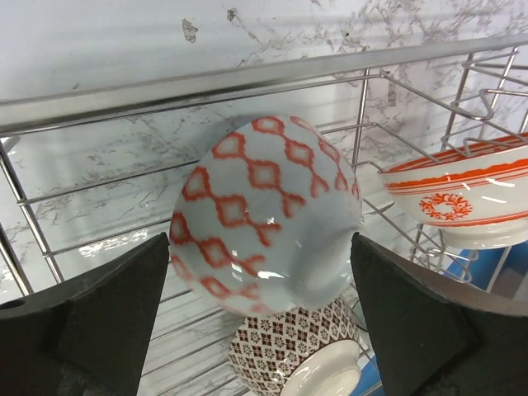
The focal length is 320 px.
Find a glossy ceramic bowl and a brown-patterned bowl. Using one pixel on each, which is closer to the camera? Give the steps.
Glossy ceramic bowl: at (266, 218), depth ~ 13.7 cm
Brown-patterned bowl: at (299, 352), depth ~ 22.0 cm
Compare the depths: 13.7 < 22.0
Answer: glossy ceramic bowl
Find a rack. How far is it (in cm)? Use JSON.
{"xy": [46, 115], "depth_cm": 14.9}
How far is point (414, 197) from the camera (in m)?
0.19
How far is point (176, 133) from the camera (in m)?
0.18
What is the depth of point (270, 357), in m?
0.22
